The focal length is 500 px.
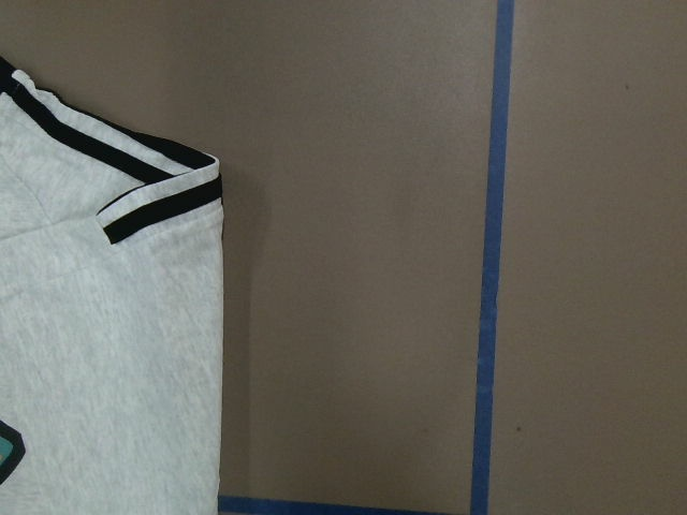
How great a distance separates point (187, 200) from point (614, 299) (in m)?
0.26

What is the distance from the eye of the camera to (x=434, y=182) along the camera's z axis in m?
0.30

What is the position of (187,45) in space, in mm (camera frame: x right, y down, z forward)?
(-100, -134, 316)

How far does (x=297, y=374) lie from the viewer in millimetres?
300

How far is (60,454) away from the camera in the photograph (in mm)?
300

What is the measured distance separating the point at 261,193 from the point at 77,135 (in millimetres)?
119

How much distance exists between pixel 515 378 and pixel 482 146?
0.461 feet

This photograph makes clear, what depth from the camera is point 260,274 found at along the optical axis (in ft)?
1.00

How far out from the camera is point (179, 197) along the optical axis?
0.28 m

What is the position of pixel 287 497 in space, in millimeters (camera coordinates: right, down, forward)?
(-34, 144, 296)

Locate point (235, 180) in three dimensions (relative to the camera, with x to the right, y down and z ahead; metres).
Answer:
(-0.068, -0.047, 0.309)

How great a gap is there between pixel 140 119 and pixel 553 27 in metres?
0.26

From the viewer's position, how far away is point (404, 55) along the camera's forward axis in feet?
1.01

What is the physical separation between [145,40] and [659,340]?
0.37 m

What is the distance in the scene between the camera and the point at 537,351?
294mm

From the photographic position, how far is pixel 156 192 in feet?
0.91

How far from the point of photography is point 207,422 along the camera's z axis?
283mm

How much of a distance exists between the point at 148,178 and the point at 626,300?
29.7 centimetres

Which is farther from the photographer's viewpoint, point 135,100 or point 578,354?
point 135,100
